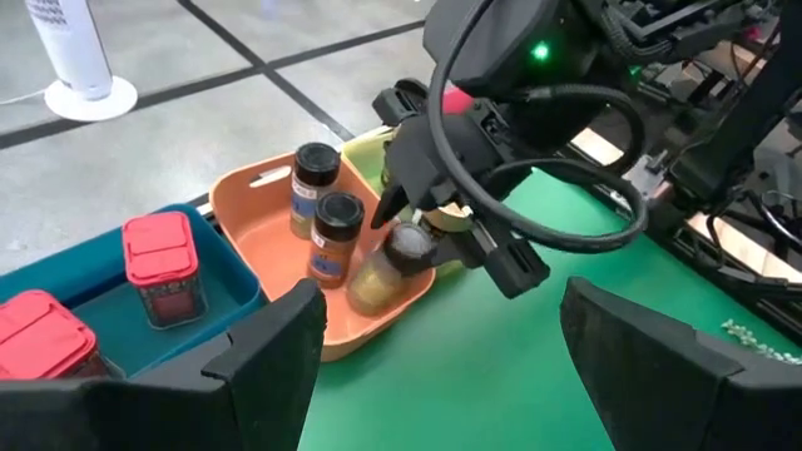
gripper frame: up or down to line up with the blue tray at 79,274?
down
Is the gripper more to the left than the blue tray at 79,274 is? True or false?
false
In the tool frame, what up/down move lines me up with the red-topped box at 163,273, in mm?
down 82 millimetres
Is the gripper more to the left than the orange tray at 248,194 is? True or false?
false
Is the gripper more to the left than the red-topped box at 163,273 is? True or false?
false
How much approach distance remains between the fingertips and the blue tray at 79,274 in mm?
204 millimetres
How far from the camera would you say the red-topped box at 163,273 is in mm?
310 millimetres
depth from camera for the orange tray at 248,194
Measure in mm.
422 millimetres
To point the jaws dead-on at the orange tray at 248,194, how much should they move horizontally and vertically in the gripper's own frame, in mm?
left 174 millimetres, then down 55 millimetres
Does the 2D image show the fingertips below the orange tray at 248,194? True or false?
true
